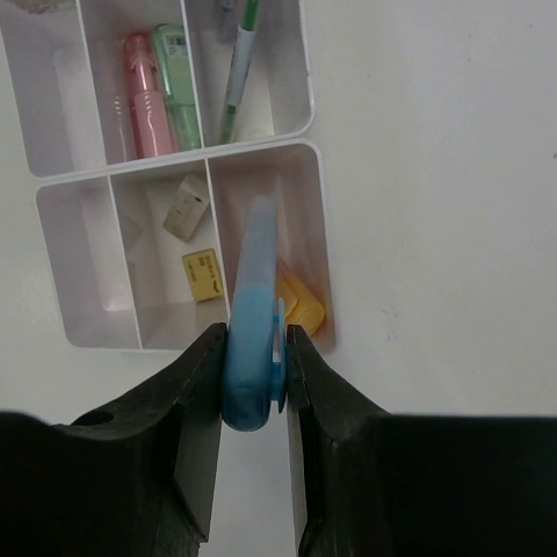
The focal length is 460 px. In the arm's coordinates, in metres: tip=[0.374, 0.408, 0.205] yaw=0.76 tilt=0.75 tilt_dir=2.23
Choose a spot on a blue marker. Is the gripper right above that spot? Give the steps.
Blue marker: pixel (257, 290)
Where the gripper would land: (255, 333)
Error right in the image ≈ 0.000 m
Error up in the image ≈ 0.013 m
Image right, in the arm's axes = (cos(yaw), sin(yaw)) = (cos(0.76), sin(0.76)) = (0.725, 0.689)
Image up, in the arm's axes = (-sin(yaw), cos(yaw)) = (-0.689, 0.725)
Move = error right × image right + error up × image up = 0.000 × (0.725, 0.689) + 0.013 × (-0.689, 0.725) = (-0.009, 0.009) m
Goal = tip + move = (0.374, 0.408) + (-0.009, 0.009) = (0.365, 0.417) m
Length of the move = √((-0.009)² + 0.009²) = 0.013 m
Lined up (within 0.02 m)? 0.013 < 0.02, so yes
